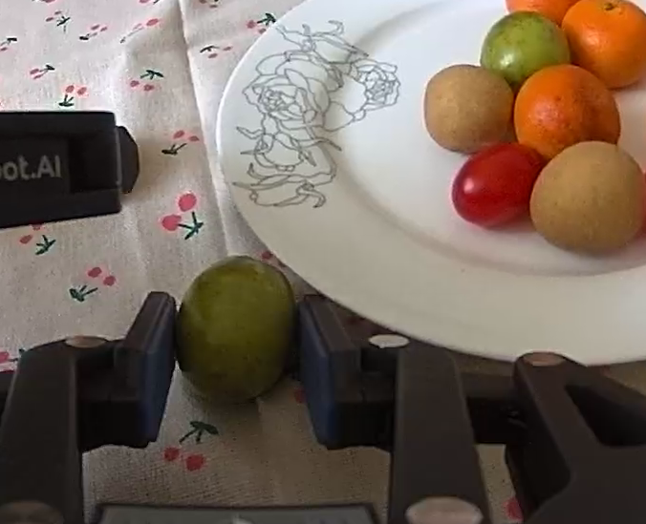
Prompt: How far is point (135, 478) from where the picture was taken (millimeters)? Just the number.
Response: 154

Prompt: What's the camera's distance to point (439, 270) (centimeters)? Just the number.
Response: 17.3

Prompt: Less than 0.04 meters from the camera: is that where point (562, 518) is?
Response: No

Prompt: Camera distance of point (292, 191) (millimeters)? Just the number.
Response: 195

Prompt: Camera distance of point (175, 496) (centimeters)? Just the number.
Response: 15.0

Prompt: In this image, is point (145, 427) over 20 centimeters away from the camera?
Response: No

